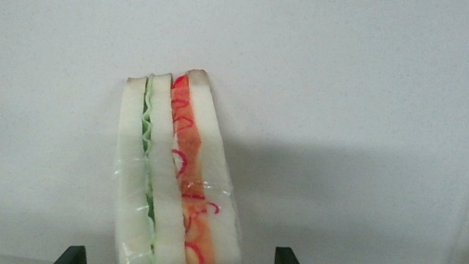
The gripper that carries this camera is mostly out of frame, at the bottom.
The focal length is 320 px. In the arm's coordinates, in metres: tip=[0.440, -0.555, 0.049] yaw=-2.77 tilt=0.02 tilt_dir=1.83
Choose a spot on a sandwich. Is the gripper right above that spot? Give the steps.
Sandwich: at (175, 220)
Where the gripper would land: (183, 251)
Error right in the picture ≈ 0.001 m
Error up in the picture ≈ 0.033 m
Picture right, in the arm's axes = (cos(yaw), sin(yaw)) = (cos(-2.77), sin(-2.77)) = (-0.932, -0.363)
Picture up, in the arm's axes = (-sin(yaw), cos(yaw)) = (0.363, -0.932)
Move = error right · picture right + error up · picture up = 0.001 · (-0.932, -0.363) + 0.033 · (0.363, -0.932) = (0.011, -0.031) m
Target = tip + move = (0.440, -0.555) + (0.011, -0.031) = (0.451, -0.586) m
Length of the move = √(0.011² + (-0.031)²) = 0.033 m
Lined up (within 0.02 m)? 0.033 ≥ 0.02, so no
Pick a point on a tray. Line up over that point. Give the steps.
Tray: at (339, 70)
Where the gripper would land: (183, 251)
Error right in the picture ≈ 0.090 m
Error up in the picture ≈ 0.090 m
Picture right, in the arm's axes = (cos(yaw), sin(yaw)) = (cos(-2.77), sin(-2.77)) = (-0.932, -0.363)
Picture up, in the arm's axes = (-sin(yaw), cos(yaw)) = (0.363, -0.932)
Move = error right · picture right + error up · picture up = 0.090 · (-0.932, -0.363) + 0.090 · (0.363, -0.932) = (-0.051, -0.117) m
Target = tip + move = (0.440, -0.555) + (-0.051, -0.117) = (0.389, -0.672) m
Length of the move = √((-0.051)² + (-0.117)²) = 0.128 m
Already lined up (within 0.02 m)? 0.128 ≥ 0.02, so no
